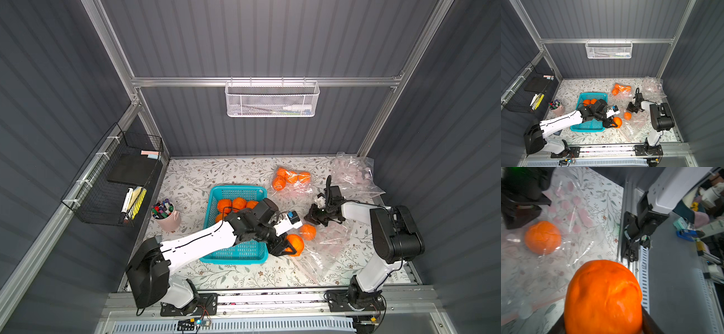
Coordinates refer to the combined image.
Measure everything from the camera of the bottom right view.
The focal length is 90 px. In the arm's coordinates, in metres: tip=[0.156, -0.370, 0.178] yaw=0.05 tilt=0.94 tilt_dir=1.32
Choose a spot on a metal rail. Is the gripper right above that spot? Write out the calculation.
Metal rail: pixel (644, 268)
Spot straight below the gripper: (604, 303)
Offset right in the image ≈ 0.227 m
Offset up in the image ≈ 0.089 m
Image right, in the arm's axes = (cos(yaw), sin(yaw)) = (cos(0.05), sin(0.05)) = (0.999, 0.050)
Image up, in the arm's axes = (-sin(yaw), cos(yaw)) = (-0.050, 0.999)
Move = offset right * image right + offset up * image up = 0.227 * (0.999, 0.050) + 0.089 * (-0.050, 0.999) = (0.222, 0.100) m
New position = tip + move = (0.156, -0.370) + (0.222, 0.100) = (0.378, -0.270) m
Distance to move = sqrt(0.222^2 + 0.100^2) = 0.243 m
Lined up (within 0.02 m)? 0.243 >= 0.02, so no
